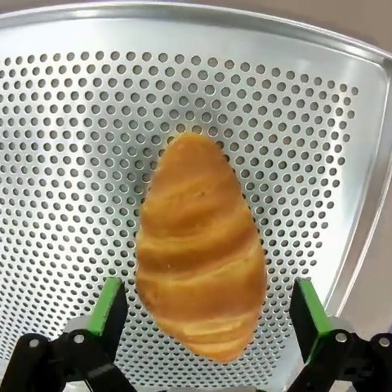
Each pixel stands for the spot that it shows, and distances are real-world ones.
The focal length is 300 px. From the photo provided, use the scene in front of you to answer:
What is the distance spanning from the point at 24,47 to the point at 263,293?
18.2 cm

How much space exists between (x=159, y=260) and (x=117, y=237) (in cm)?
4.5

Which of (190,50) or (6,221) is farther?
(6,221)

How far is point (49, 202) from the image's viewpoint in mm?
160

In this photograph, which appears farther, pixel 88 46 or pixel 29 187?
pixel 29 187

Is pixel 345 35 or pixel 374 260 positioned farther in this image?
pixel 374 260

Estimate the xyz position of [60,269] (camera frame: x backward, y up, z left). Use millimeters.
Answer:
(-176, -47, 89)

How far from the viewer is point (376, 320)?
8.30 inches

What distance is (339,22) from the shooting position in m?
0.130

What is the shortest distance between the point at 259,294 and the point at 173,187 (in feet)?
0.219

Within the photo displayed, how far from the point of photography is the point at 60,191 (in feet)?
0.516

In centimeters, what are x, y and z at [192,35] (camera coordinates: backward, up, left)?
(-13.1, 7.9, 0.2)

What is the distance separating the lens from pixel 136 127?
0.148 metres

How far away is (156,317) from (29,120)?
12.7cm

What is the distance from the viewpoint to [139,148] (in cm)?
15.1

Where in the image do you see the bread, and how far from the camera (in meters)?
(200, 245), 0.128 meters

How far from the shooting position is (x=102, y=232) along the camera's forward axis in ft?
0.550

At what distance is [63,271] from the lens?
17.7cm
